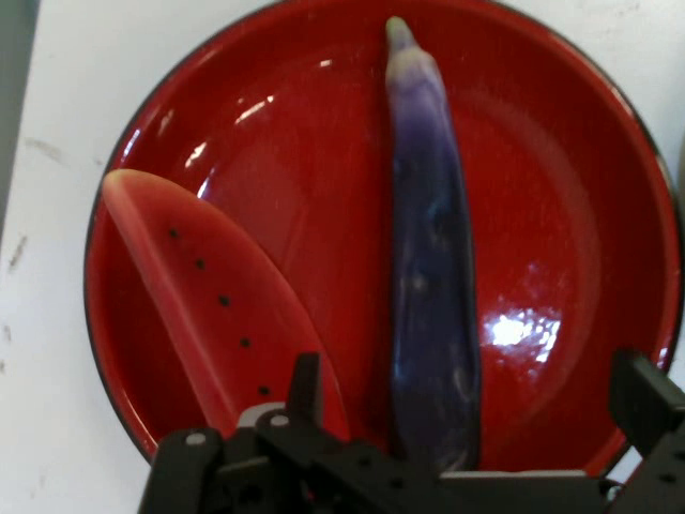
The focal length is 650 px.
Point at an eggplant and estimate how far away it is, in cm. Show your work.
Position in the image: (428, 247)
Edges: (392, 245), (472, 244)
Span in pixels = sqrt((472 - 392)**2 + (245 - 244)**2) = 80 px
True span ~ 3.2 cm
Distance from the camera = focal length * true span / span in pixels = 650 * 3.2 / 80 = 26.0 cm
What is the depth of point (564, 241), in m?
0.28
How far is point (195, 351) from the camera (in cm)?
22.1
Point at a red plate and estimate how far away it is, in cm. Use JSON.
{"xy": [557, 214], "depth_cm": 28.5}
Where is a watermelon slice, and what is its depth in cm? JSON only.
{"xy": [204, 289], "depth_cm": 23.7}
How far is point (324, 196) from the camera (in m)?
0.30
